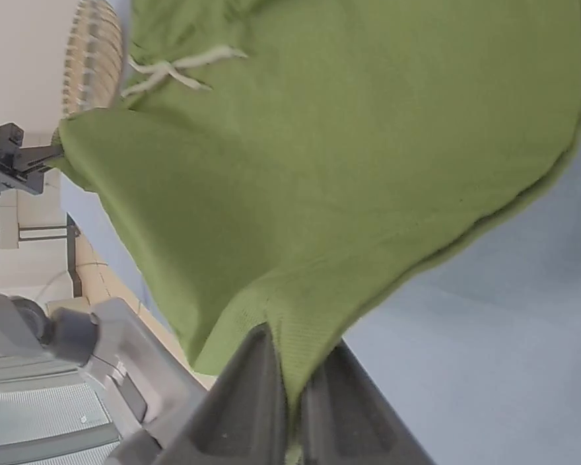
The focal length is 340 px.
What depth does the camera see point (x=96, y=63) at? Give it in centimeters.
44.8cm
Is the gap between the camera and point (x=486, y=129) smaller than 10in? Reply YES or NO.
YES
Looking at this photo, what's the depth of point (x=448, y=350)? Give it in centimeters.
17.8cm
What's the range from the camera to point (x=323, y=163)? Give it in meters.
0.216m
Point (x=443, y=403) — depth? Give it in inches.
7.2in
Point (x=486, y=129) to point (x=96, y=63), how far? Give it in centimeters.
55.0cm
